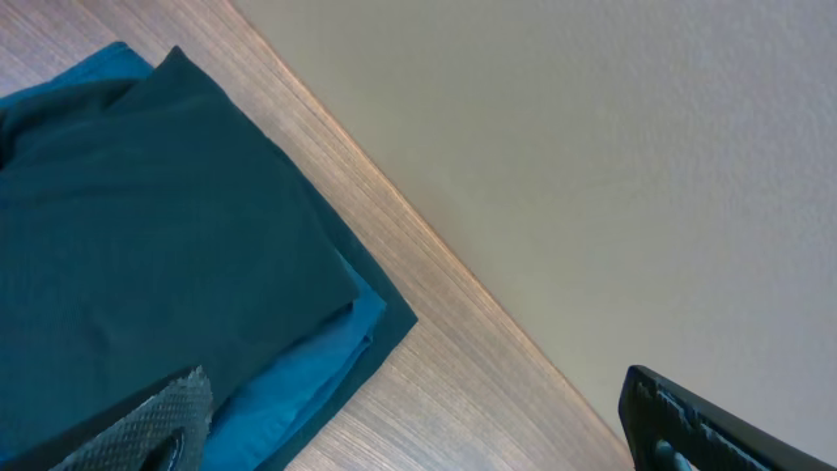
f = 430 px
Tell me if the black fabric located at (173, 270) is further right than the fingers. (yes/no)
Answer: no
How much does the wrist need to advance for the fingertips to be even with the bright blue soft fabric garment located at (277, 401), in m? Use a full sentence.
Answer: In the pointing direction, the distance still to close between the jaws and the bright blue soft fabric garment located at (277, 401) is 0.124 m.
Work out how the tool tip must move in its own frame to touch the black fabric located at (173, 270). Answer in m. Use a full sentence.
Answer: The TCP reaches the black fabric located at (173, 270) after a tool-frame translation of 0.126 m left, 0.039 m down and 0.117 m forward.
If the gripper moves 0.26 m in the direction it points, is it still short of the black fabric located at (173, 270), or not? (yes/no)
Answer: no
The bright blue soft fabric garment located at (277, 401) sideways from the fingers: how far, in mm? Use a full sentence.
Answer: The side-to-side move that centers the gripper on the bright blue soft fabric garment located at (277, 401) is 89 mm left.
